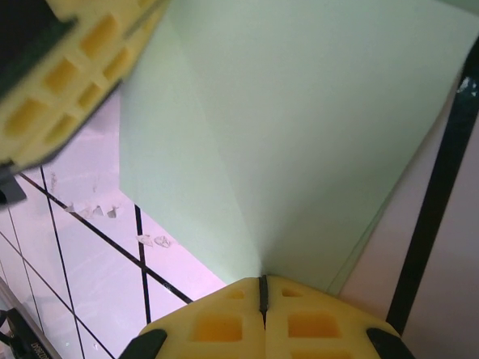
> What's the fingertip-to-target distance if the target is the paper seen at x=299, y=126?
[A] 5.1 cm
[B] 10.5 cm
A
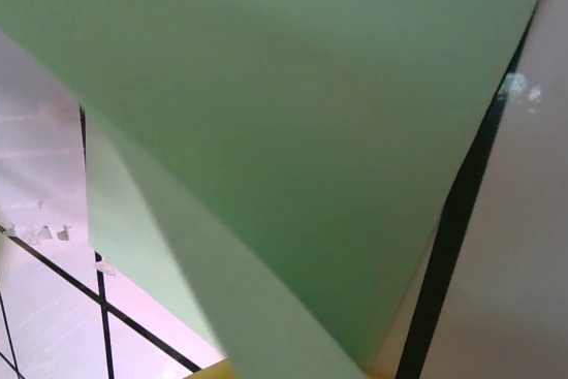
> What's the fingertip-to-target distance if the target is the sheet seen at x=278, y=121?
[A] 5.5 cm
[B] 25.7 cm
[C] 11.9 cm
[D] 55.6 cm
A
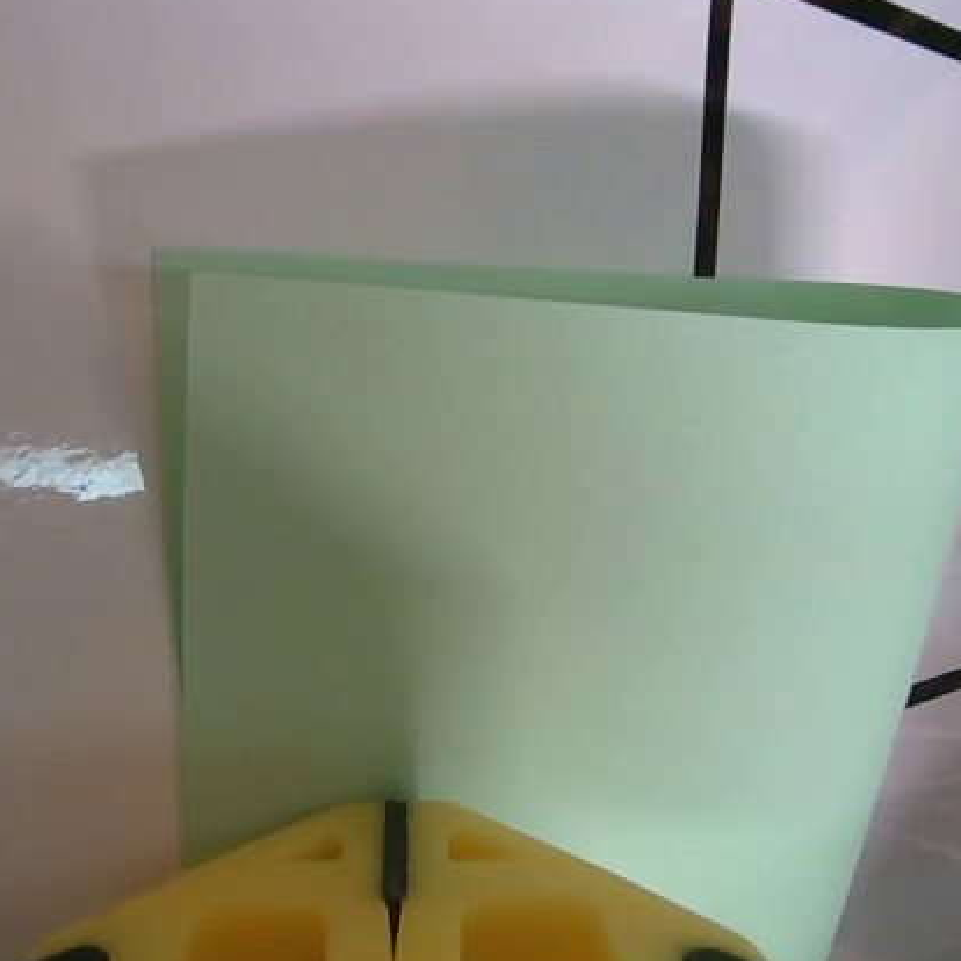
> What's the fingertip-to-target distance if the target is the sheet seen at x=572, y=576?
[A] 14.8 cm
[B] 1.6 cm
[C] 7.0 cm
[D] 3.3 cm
D
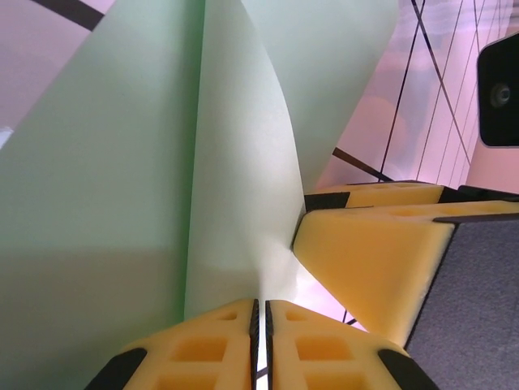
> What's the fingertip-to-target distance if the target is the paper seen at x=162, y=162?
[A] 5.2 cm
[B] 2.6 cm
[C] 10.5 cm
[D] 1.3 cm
A
